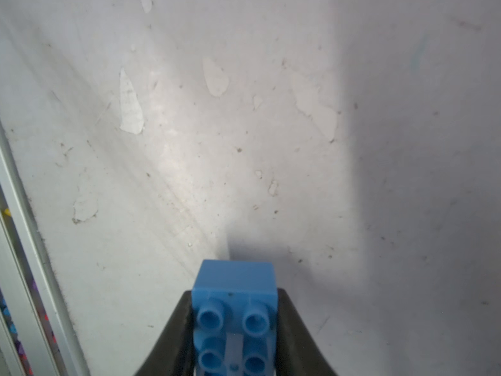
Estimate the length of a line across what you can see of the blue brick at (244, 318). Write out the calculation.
Real size: about 2.9 cm
Opposite edges: (195, 318), (276, 318)
Size in the image = 276 - 195 = 81 px
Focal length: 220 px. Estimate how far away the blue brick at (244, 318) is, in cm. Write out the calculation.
Distance from the camera = focal length * real size / size in the image = 220 * 2.9 / 81 = 7.9 cm
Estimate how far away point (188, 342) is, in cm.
7.7
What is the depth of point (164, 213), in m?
0.118
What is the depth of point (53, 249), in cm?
13.2
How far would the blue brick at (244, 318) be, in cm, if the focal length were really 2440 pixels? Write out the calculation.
Distance from the camera = focal length * real size / size in the image = 2440 * 2.9 / 81 = 87.4 cm
